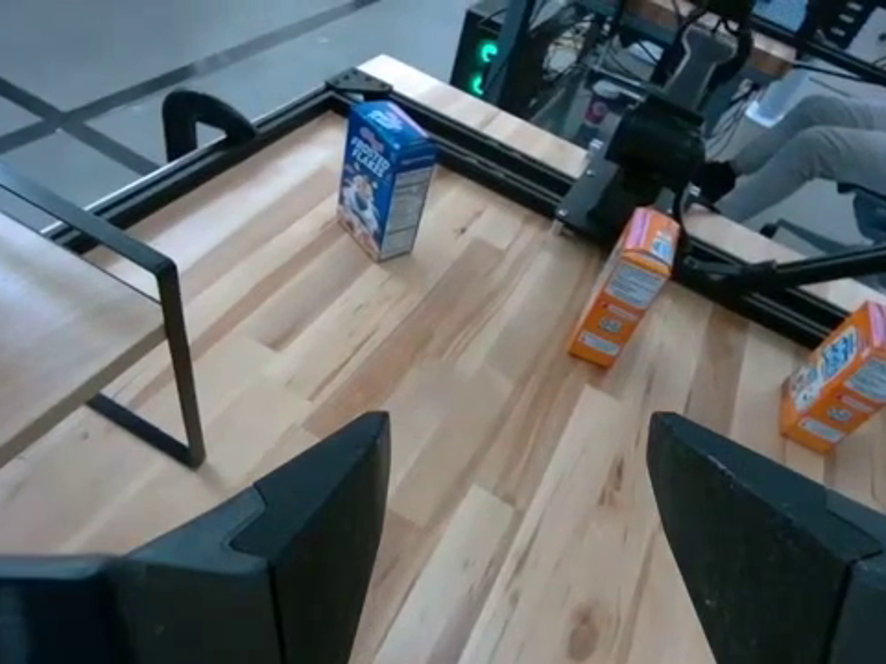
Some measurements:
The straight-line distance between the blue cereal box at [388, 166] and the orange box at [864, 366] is 0.417 m.
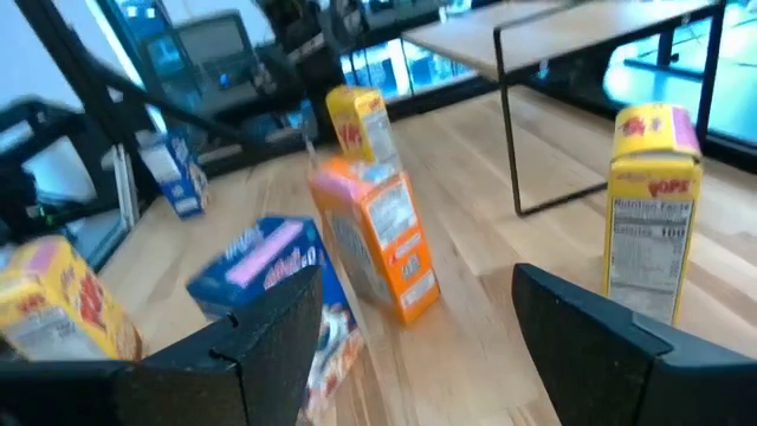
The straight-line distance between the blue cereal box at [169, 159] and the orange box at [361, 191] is 0.428 m.
